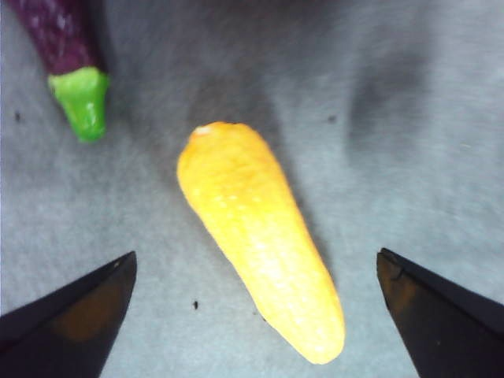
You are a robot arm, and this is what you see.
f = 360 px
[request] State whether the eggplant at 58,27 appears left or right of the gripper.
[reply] Left
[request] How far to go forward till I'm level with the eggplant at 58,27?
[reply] ~30 millimetres
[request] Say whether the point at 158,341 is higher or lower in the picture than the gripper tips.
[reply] Lower
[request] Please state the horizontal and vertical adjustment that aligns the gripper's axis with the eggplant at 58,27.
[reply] Left: 73 millimetres, then up: 82 millimetres
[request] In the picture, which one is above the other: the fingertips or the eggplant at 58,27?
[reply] The eggplant at 58,27
